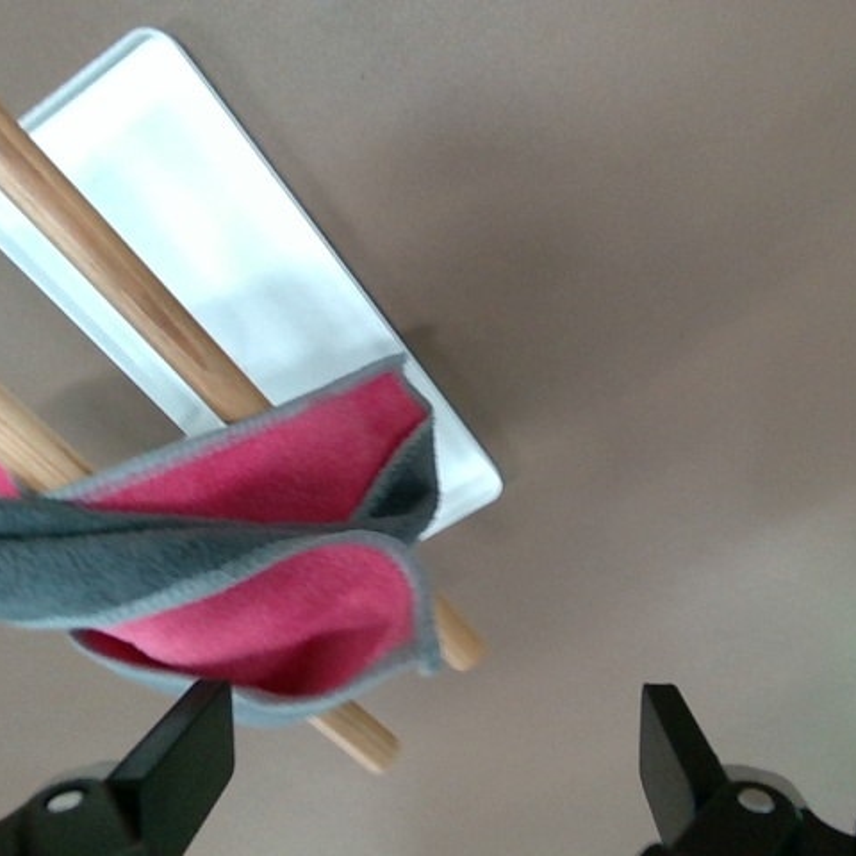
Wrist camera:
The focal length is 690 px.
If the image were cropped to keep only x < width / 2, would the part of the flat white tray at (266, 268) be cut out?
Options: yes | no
no
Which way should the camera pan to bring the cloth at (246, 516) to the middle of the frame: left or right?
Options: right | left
left
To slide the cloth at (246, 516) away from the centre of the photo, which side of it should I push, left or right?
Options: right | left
right
